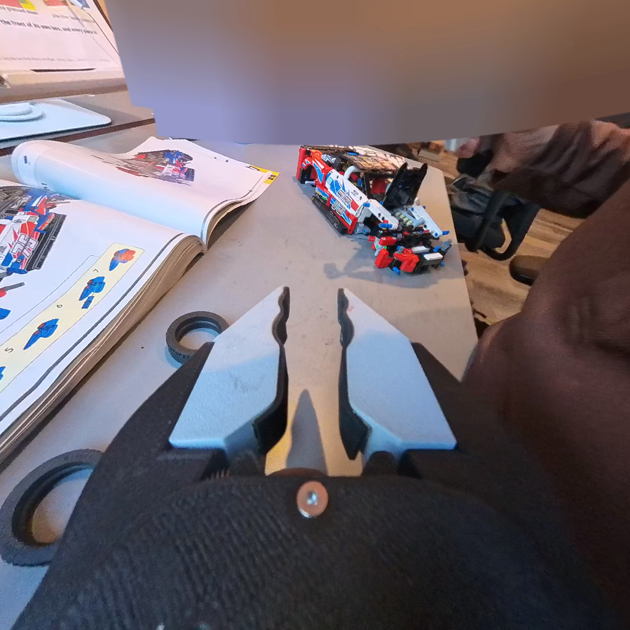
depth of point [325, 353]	21.9 centimetres.
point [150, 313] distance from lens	21.0 centimetres.
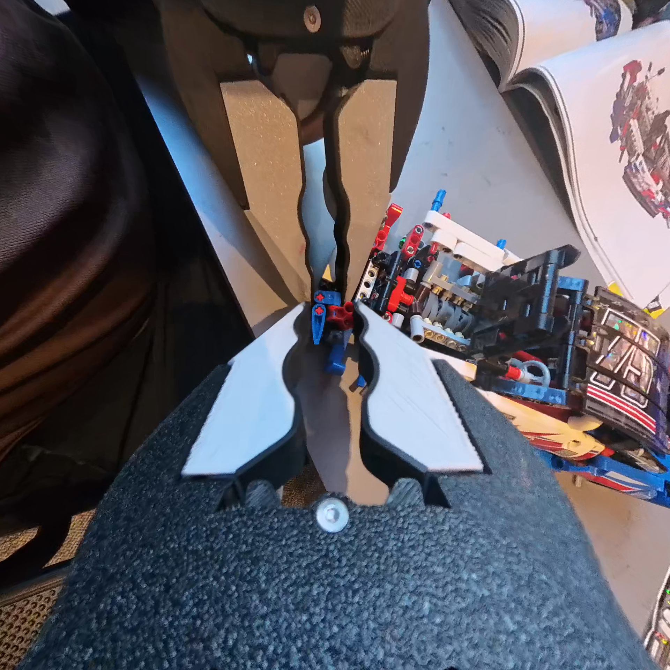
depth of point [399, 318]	17.0 centimetres.
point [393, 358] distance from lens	9.8 centimetres.
